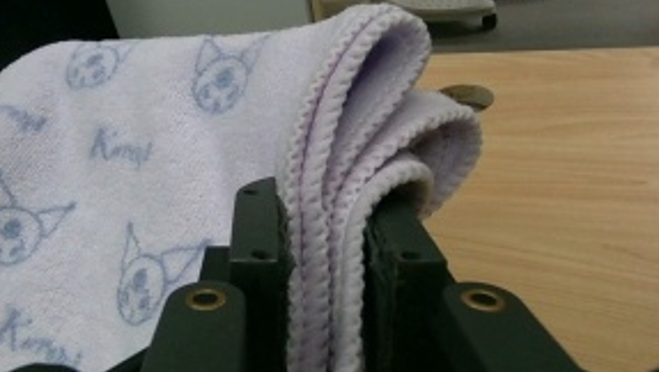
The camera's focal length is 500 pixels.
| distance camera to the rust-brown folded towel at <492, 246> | Not in the image |
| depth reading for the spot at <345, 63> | 9 cm |
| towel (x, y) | <49, 198> |
